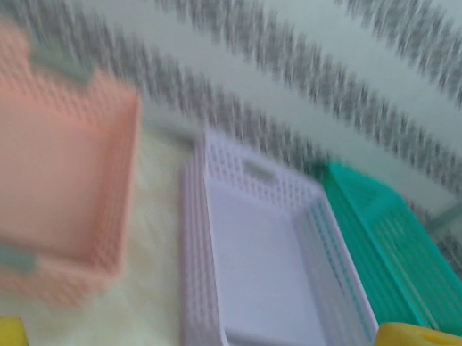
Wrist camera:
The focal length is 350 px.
Q: Relative to the hand, does the pink basket at (28, 135) fall on the left or right?
A: left
Q: Would lining up on the lilac basket at (279, 316) mean heading right?
A: yes
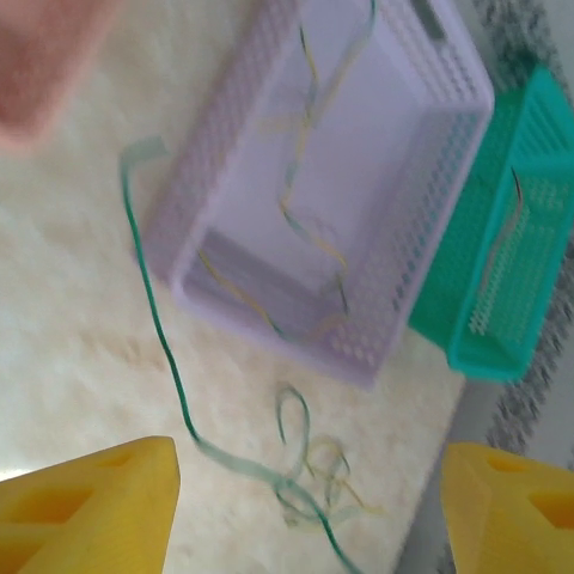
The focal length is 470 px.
Q: Relative to the hand, does the pink basket at (7, 56) fall on the left or right?
A: left
